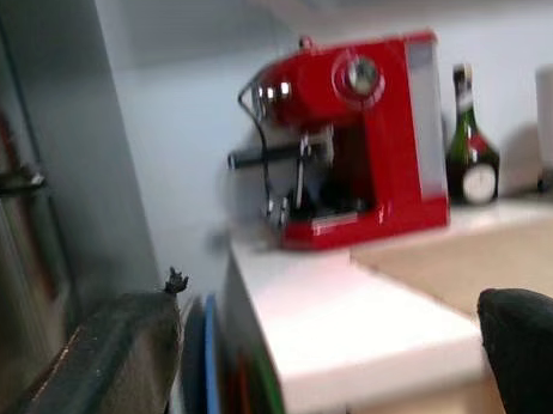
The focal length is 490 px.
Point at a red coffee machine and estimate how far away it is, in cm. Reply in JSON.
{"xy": [364, 99], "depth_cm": 64.1}
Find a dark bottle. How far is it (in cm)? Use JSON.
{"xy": [471, 159], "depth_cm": 80.3}
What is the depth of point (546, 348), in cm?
7.6
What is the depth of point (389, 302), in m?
0.42
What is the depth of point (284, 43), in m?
0.83
